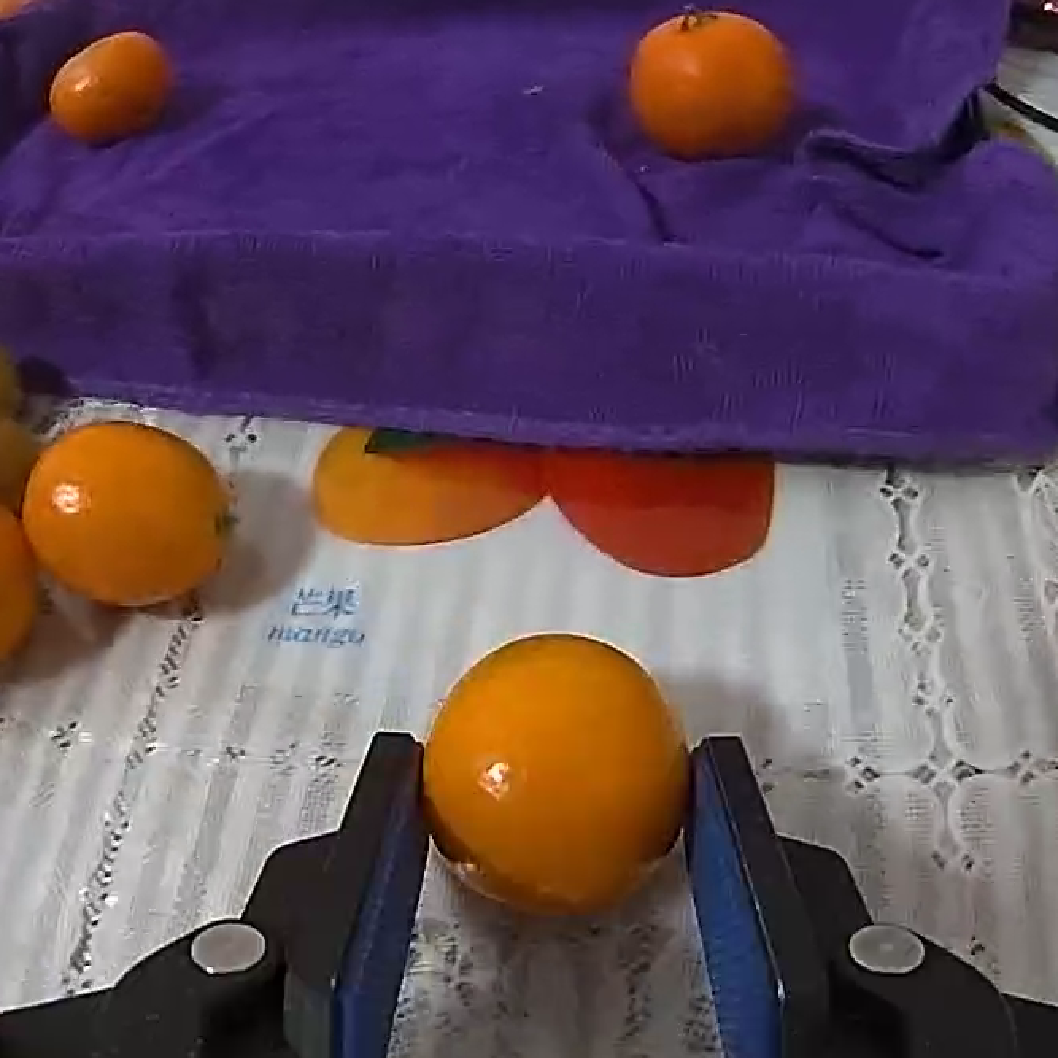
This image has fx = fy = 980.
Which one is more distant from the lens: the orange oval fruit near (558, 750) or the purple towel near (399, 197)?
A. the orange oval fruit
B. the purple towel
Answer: B
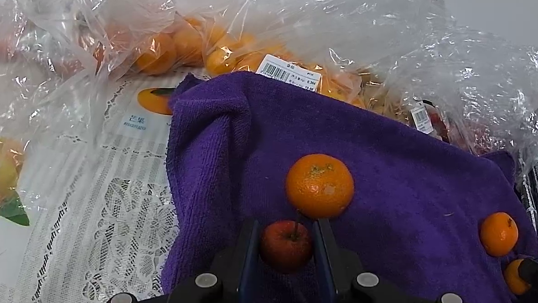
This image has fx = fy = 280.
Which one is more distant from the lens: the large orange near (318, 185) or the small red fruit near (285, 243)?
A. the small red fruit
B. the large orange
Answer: B
